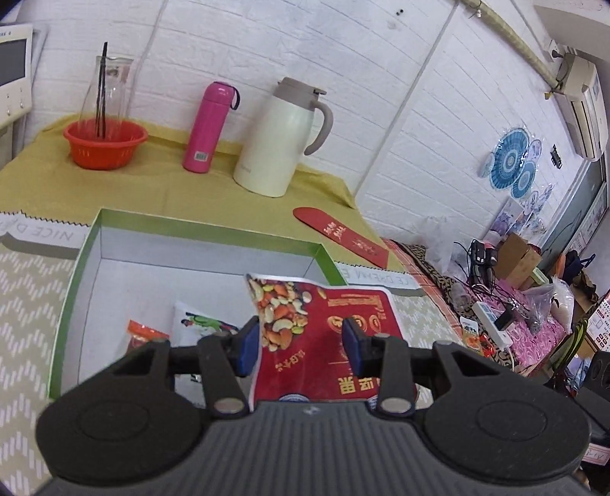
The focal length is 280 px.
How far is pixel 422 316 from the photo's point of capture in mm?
475

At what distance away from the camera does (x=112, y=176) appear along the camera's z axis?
1.306 ft

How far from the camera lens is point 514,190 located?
1149mm

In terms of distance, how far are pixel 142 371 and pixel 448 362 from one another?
0.101 m

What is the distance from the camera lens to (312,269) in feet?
1.251

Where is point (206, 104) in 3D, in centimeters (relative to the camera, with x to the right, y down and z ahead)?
(-21.9, -30.1, 48.7)

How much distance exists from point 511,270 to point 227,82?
1486mm

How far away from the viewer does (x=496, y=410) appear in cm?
4.9

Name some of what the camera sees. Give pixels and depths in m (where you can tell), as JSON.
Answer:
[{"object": "flask", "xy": [207, 126], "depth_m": 0.511}, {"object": "nut bag", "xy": [323, 335]}, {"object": "bench", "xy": [30, 286]}, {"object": "green-rimmed box", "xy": [206, 229], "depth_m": 0.296}]

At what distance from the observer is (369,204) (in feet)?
2.921

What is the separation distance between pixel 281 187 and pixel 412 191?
51.3 centimetres

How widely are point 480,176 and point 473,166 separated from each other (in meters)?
0.081

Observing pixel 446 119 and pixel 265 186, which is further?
pixel 446 119

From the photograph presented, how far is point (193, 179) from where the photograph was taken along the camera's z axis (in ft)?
1.708

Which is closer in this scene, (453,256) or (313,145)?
(313,145)

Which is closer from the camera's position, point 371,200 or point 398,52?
point 398,52

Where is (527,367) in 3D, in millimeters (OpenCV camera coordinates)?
(741, 396, 722)

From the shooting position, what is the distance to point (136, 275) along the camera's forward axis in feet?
0.898
